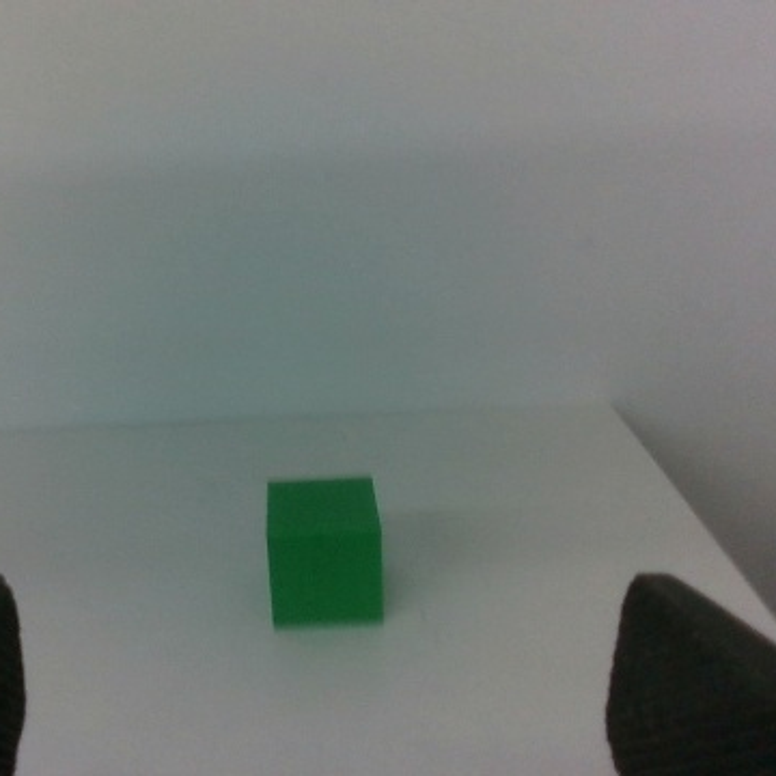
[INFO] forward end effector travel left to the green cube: 29 centimeters
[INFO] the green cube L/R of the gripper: Right
